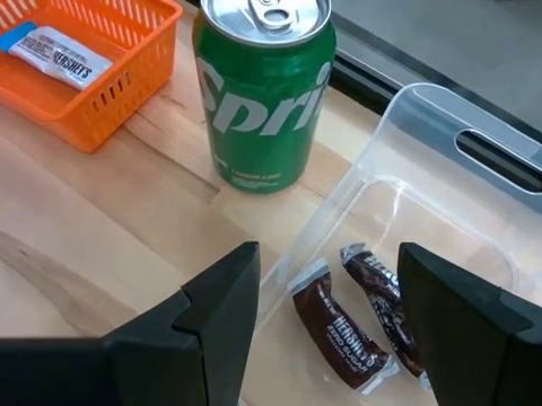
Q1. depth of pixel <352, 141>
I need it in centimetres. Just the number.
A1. 27.2

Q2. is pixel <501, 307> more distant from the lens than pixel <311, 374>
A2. No

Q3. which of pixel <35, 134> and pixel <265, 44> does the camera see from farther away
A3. pixel <35, 134>

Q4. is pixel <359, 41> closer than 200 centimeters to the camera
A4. Yes

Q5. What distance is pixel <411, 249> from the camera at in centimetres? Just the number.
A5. 9.7

